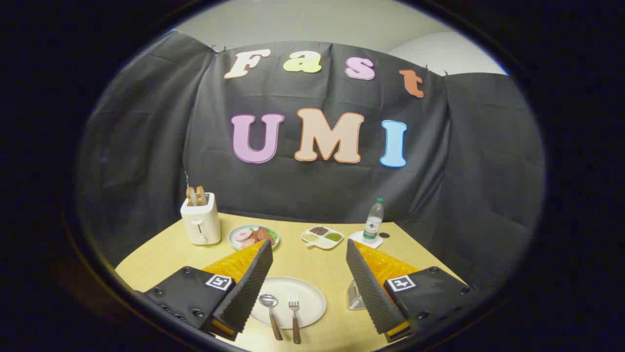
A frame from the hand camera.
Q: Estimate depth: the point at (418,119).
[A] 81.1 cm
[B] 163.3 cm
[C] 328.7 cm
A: A
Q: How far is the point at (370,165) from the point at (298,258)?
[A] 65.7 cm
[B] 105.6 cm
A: A
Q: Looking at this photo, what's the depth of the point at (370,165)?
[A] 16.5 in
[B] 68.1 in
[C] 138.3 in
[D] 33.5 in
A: D
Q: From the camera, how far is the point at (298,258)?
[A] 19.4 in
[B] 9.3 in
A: A
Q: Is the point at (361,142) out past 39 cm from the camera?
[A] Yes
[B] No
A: A
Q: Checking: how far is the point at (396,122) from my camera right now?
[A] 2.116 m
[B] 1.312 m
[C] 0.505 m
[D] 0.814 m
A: D
